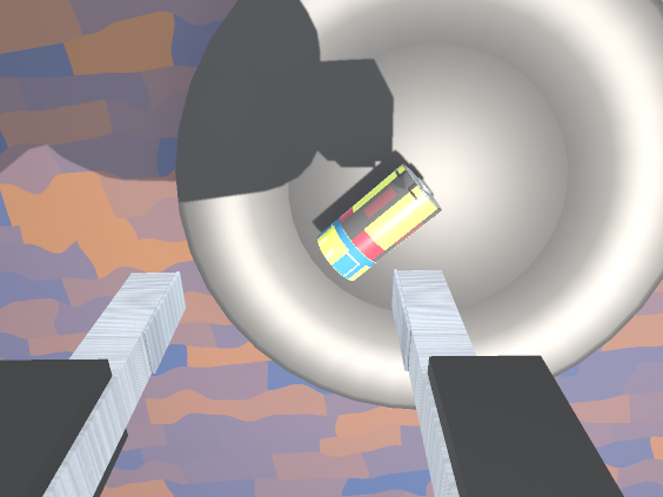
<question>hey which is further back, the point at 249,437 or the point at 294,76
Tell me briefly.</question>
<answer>The point at 249,437 is the farther one.</answer>
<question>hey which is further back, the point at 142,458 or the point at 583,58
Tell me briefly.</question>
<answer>The point at 142,458 is the farther one.</answer>
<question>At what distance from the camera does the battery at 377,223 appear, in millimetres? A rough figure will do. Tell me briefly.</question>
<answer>Somewhere near 204 mm.</answer>
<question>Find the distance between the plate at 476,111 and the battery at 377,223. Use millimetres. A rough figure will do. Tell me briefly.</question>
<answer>65 mm or so.</answer>
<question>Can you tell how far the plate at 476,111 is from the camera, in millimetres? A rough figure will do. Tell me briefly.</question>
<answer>That's 209 mm.</answer>
